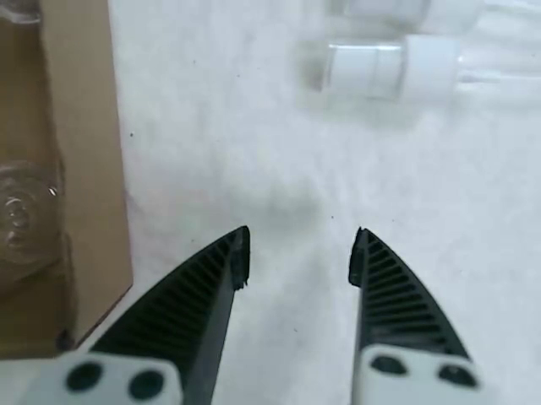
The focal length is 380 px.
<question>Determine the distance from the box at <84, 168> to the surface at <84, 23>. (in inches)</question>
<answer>1.6 inches</answer>
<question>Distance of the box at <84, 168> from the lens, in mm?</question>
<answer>101 millimeters</answer>
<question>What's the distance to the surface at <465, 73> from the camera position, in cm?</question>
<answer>13.7 centimeters</answer>
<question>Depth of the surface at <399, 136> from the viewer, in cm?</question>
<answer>14.0 centimeters</answer>
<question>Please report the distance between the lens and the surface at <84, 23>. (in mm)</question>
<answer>106 millimeters</answer>
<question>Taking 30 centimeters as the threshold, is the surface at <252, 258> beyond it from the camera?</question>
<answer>No</answer>
